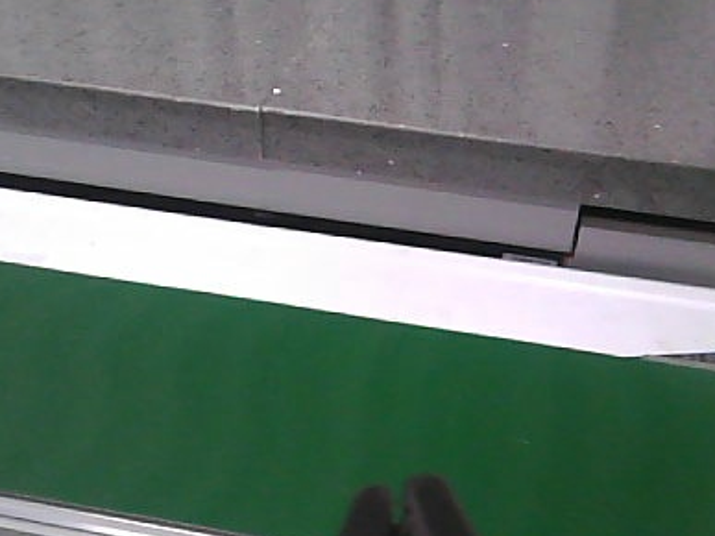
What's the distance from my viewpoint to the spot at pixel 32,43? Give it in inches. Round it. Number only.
28

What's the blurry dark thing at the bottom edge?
Probably the gripper's fingertips

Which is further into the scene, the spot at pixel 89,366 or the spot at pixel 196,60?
spot at pixel 196,60

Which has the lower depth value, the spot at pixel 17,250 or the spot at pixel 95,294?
spot at pixel 95,294

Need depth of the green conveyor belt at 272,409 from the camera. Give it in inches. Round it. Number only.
17

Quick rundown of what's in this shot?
A long green surface like a conveyor belt runs across the view beside a white strip, with a speckled grey ledge behind it and blurry dark tips at the bottom edge.

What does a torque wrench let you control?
How tightly a fastener is turned

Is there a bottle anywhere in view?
No, no bottle.

